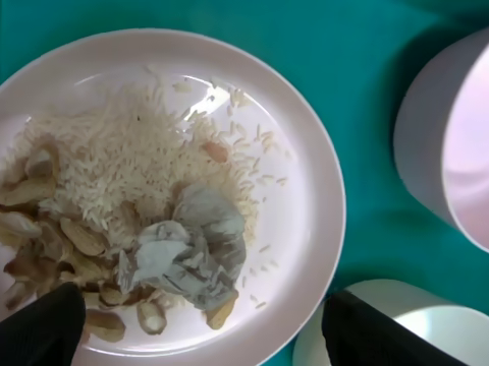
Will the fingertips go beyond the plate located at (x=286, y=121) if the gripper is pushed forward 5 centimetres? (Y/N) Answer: N
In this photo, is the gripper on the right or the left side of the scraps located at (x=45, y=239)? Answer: right
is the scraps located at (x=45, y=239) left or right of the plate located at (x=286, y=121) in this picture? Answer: left
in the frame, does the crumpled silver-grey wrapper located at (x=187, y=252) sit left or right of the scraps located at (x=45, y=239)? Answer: right
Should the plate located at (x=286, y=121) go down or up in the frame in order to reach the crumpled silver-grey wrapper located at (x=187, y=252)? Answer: down
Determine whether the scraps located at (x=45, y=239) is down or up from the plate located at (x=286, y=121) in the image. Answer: down
